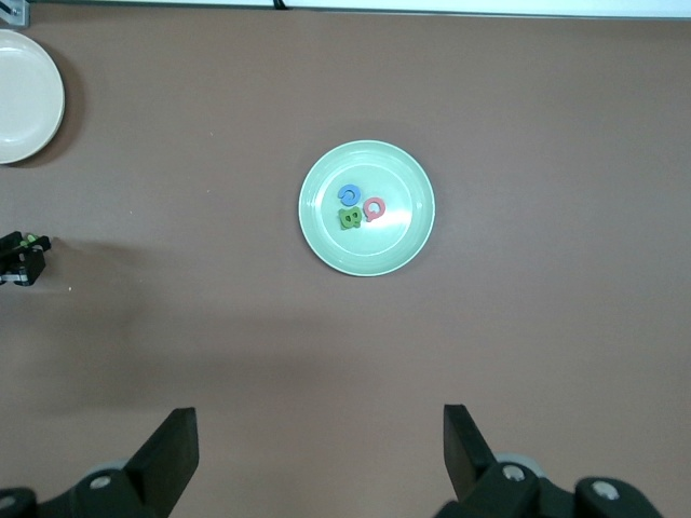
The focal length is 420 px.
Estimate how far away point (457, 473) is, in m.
0.129
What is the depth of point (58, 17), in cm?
63.8
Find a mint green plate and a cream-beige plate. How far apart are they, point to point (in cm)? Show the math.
Mint green plate: pixel (400, 232), depth ≈ 62.3 cm
Cream-beige plate: pixel (22, 97), depth ≈ 62.9 cm
Gap across the image ≈ 60.8 cm
Depth gap = 62.9 − 62.3 = 0.6 cm
Total distance = √(gap across the image² + depth gap²) = √(60.8² + 0.6²) = 60.8 cm
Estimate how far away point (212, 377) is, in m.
0.635
